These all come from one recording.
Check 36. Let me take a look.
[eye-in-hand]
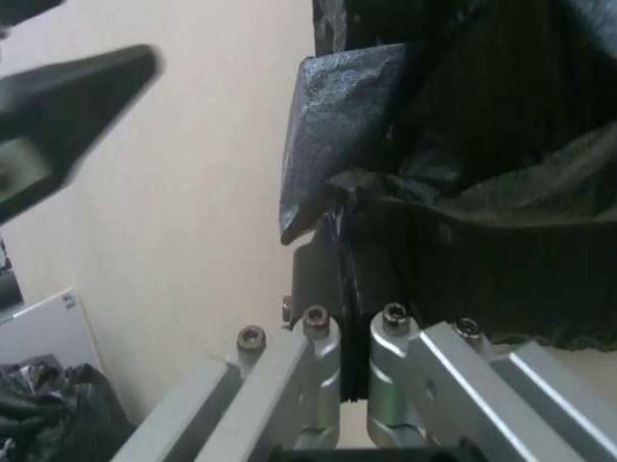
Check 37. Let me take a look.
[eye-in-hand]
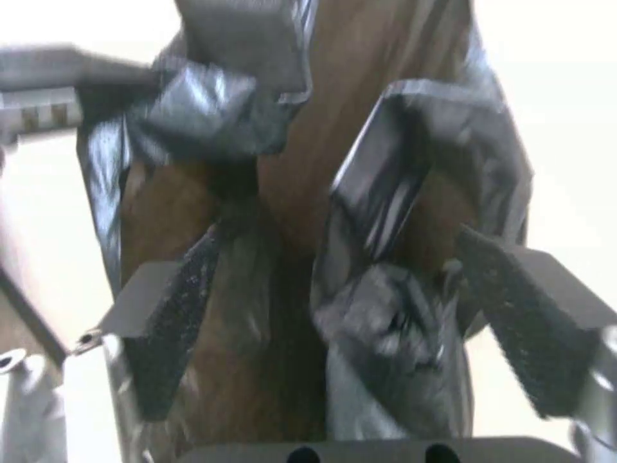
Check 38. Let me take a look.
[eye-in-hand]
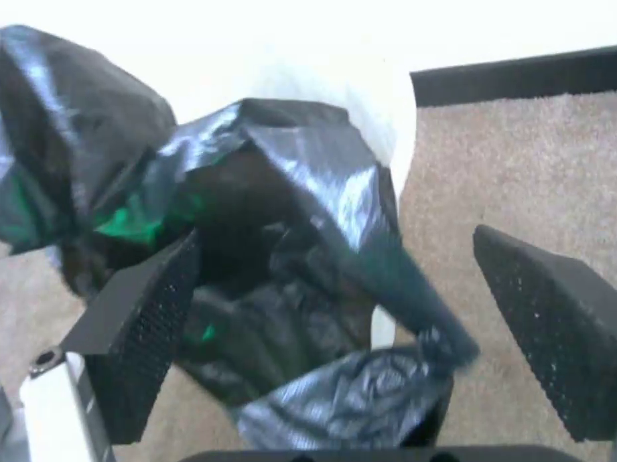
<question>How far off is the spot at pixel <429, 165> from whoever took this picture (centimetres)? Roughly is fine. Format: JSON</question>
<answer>{"answer_cm": 54}</answer>
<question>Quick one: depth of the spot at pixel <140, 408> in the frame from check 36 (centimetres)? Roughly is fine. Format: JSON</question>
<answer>{"answer_cm": 98}</answer>
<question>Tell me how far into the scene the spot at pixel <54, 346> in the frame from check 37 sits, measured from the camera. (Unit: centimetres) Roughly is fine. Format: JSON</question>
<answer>{"answer_cm": 68}</answer>
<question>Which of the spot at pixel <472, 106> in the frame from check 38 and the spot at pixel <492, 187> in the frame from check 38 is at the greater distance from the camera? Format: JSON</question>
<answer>{"answer": "spot at pixel <472, 106> in the frame from check 38"}</answer>
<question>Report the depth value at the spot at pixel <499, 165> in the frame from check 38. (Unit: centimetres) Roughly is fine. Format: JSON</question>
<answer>{"answer_cm": 51}</answer>
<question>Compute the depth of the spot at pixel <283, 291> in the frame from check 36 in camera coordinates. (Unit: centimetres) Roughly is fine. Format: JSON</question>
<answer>{"answer_cm": 48}</answer>
